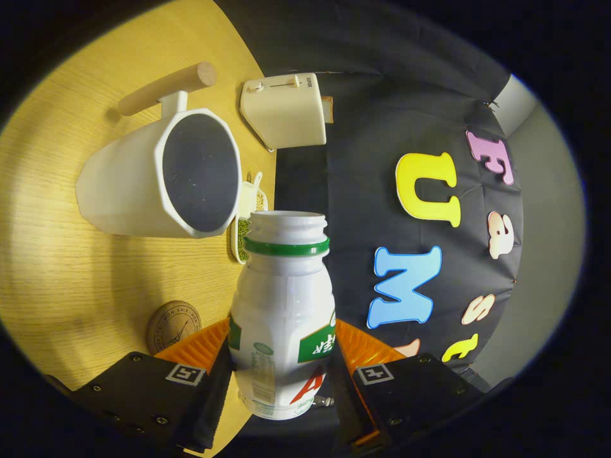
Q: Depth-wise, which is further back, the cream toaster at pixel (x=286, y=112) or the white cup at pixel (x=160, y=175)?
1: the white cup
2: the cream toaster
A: 2
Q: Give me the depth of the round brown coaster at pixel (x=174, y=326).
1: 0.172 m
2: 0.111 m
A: 1
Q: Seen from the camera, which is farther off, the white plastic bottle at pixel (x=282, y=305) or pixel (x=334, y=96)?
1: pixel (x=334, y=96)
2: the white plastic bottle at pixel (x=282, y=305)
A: 1
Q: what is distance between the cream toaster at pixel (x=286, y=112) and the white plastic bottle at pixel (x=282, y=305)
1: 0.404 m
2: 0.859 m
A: 1
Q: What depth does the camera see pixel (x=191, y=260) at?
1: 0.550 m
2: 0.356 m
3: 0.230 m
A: 3
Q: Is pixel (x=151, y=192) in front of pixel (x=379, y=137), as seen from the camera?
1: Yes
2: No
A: 1
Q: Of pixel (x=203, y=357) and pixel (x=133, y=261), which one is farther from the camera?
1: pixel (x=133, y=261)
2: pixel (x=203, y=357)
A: 1
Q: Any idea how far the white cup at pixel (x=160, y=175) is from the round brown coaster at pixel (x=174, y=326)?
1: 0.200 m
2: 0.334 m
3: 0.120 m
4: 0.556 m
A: 1
